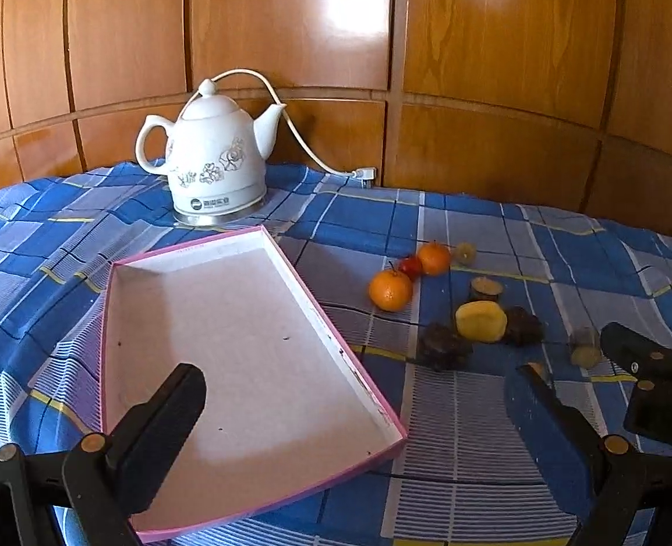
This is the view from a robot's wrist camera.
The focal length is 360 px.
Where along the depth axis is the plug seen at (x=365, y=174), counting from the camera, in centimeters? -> about 58.9 centimeters
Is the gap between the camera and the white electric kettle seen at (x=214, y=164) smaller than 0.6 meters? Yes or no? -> yes
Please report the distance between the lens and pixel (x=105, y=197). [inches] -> about 23.2 inches
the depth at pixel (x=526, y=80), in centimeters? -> about 46.0 centimeters
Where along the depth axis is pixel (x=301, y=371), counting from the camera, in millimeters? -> about 276 millimeters
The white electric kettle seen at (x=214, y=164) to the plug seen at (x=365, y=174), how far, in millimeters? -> about 261 millimeters
